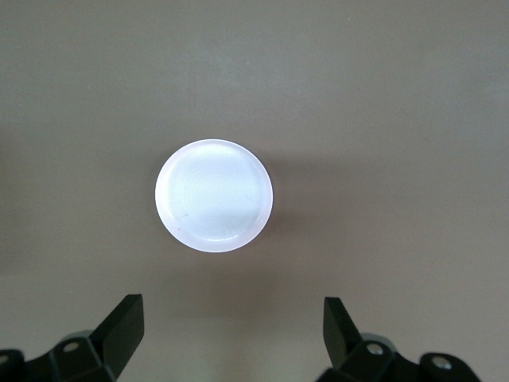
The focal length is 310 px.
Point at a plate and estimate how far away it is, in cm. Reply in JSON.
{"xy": [212, 186], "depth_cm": 50.0}
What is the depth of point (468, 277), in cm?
55.3
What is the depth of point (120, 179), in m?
0.494
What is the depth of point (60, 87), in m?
0.458
